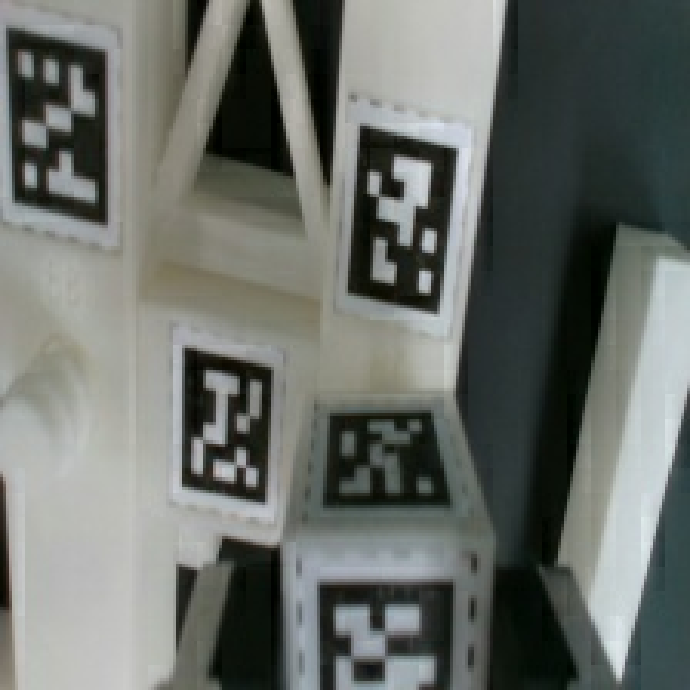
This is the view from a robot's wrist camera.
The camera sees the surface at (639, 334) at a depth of 7.0 inches.
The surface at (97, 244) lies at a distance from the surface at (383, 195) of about 2.4 inches.
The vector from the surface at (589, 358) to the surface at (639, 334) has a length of 1.3 inches.
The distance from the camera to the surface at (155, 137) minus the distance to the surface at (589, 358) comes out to -4.0 inches.
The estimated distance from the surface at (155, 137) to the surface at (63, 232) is 0.9 inches.
